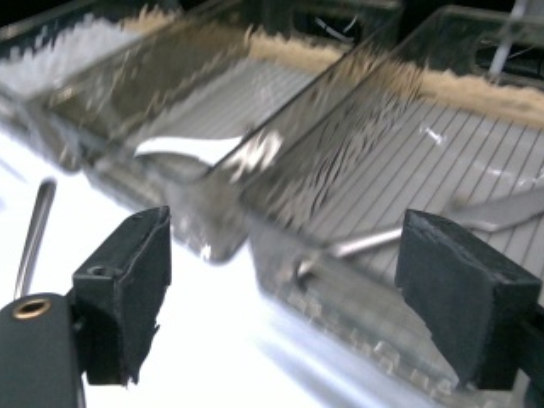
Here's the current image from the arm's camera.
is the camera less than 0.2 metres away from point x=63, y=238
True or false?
False.
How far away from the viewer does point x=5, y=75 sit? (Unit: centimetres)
36.4 centimetres.
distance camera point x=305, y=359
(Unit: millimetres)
192 millimetres.
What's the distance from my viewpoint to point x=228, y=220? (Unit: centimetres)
22.2 centimetres.
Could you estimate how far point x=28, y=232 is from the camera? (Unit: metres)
0.269 metres.
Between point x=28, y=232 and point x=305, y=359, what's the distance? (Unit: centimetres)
22.5 centimetres.
